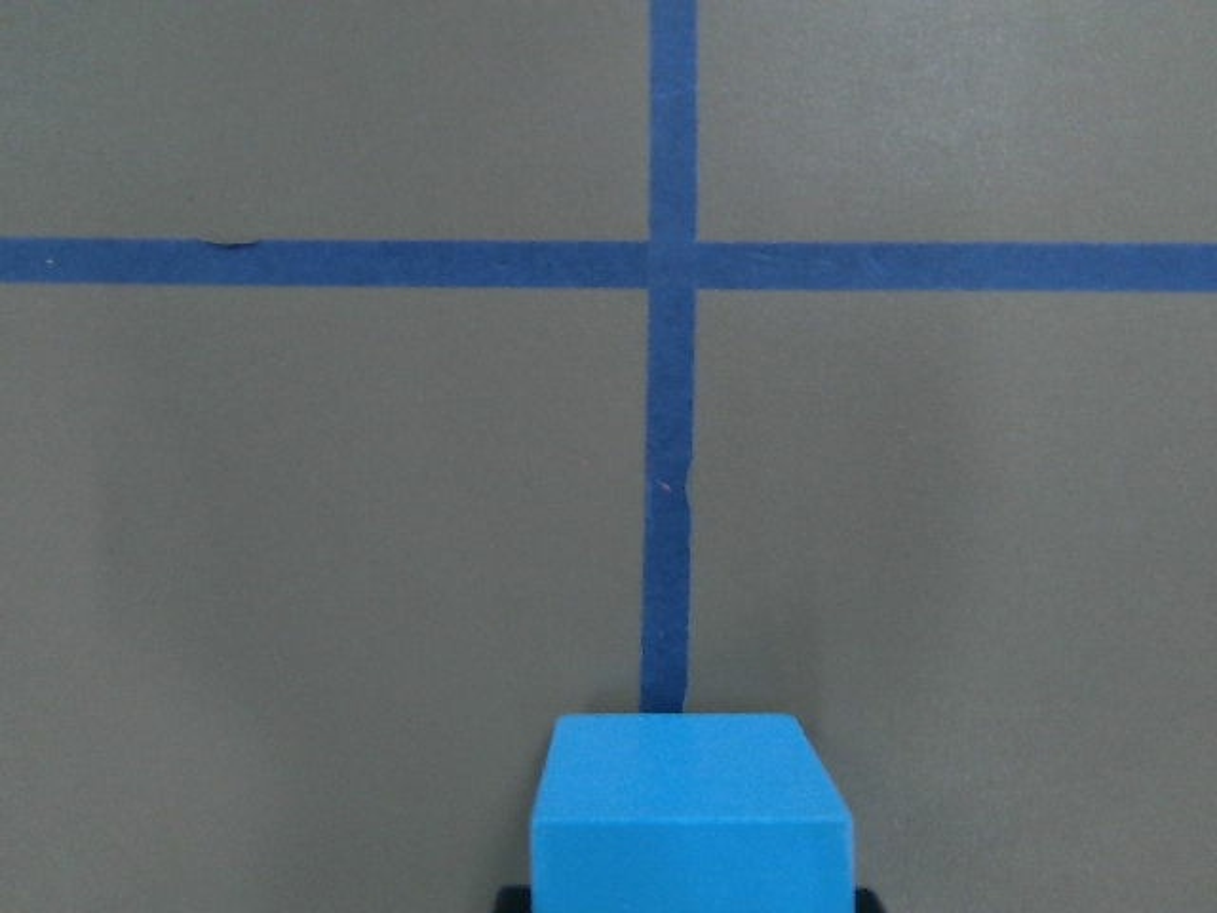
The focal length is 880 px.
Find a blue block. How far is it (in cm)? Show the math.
Pixel: (666, 813)
Opposite edges: (533, 814), (849, 814)
Apparent size = 849 - 533 = 316 px
True size: about 4.7 cm
Depth = focal length * true size / apparent size = 880 * 4.7 / 316 = 13.1 cm
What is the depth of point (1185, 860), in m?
0.180
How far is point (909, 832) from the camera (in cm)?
18.4
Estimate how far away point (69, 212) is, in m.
0.194
